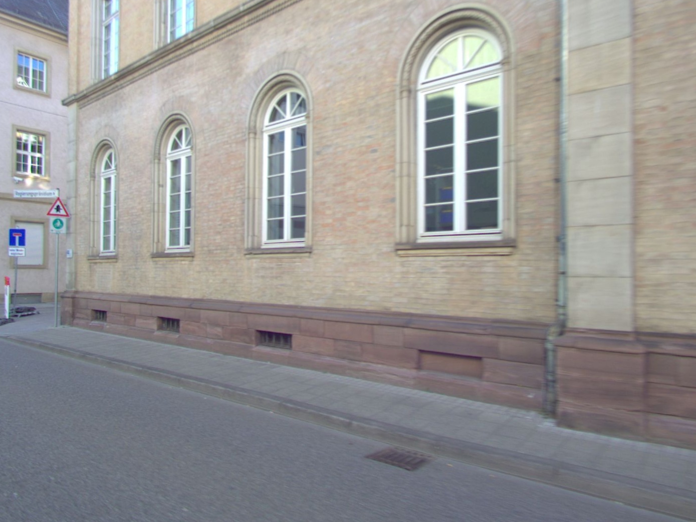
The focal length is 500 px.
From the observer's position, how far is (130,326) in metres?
10.7

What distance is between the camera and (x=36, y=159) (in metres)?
27.3

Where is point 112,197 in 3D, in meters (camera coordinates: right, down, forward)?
(-5.83, -1.53, 11.95)

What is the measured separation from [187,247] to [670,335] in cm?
809

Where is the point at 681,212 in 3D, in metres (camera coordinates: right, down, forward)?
(2.91, -0.42, 4.63)

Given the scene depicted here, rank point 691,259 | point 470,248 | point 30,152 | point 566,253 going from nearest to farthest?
point 691,259
point 566,253
point 470,248
point 30,152

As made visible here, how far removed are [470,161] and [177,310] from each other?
6.20 m

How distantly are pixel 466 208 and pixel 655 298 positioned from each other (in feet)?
7.45

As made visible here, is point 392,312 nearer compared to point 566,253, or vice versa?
point 566,253

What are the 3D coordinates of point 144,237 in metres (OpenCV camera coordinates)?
(-4.43, -0.51, 10.53)

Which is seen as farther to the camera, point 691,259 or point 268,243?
point 268,243

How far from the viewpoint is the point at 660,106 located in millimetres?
4707

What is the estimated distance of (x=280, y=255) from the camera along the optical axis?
7972 mm

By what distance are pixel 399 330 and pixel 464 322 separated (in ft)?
2.82

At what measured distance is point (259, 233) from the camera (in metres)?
8.49

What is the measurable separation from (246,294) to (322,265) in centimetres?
178

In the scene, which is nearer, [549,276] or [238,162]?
[549,276]

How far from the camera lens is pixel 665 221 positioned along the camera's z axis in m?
4.69

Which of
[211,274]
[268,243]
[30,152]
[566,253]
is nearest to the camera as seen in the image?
[566,253]

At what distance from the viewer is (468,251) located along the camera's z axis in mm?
6058

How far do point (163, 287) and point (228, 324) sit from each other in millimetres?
2292

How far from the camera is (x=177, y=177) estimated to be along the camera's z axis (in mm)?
10740

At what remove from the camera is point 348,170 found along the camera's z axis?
7.16 meters
